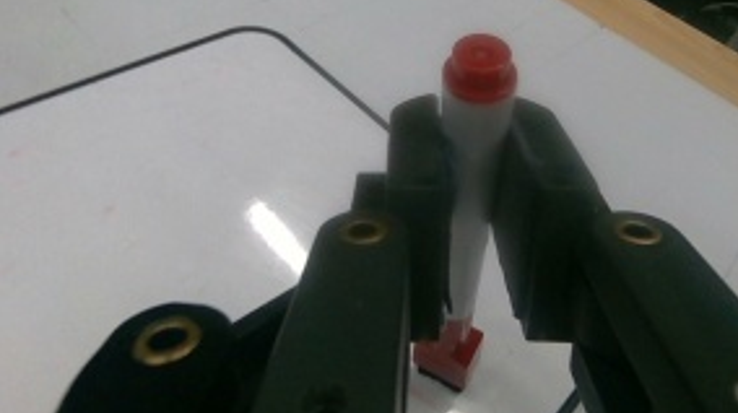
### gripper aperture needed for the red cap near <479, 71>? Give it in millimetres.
about 11 mm

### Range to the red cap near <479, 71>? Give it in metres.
about 0.086 m

